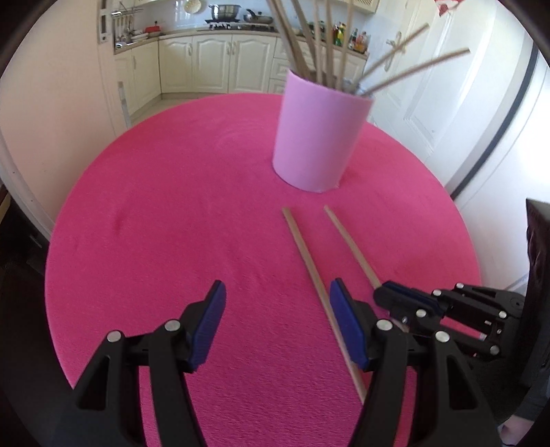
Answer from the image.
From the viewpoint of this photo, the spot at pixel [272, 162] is 9.1 in away.
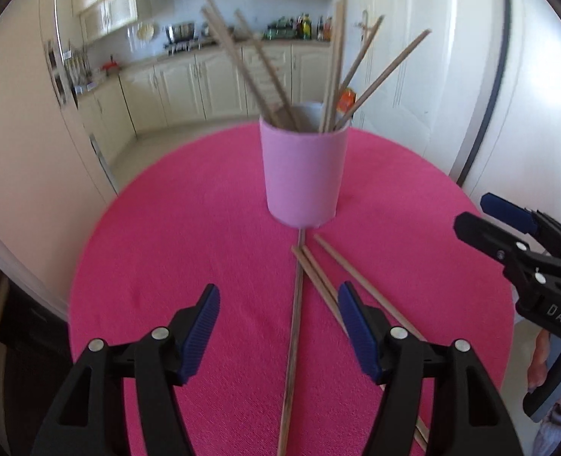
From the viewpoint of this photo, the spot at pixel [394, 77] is 23.7 in away.
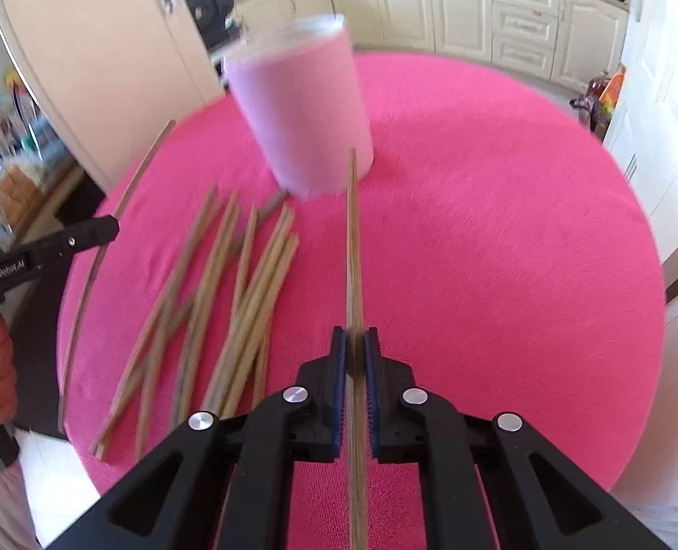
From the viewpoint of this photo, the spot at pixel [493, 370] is 5.1 in away.
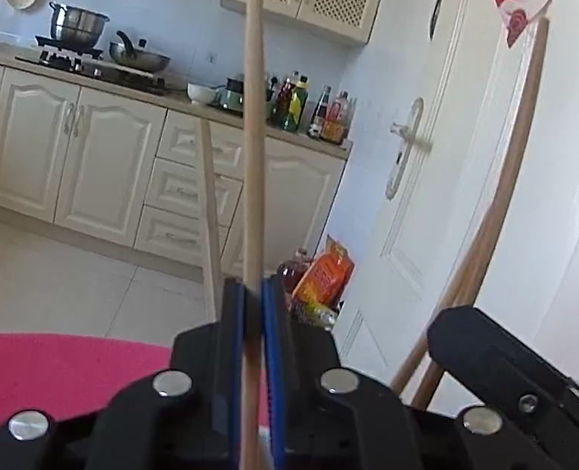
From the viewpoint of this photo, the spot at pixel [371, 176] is 66.3 in away.
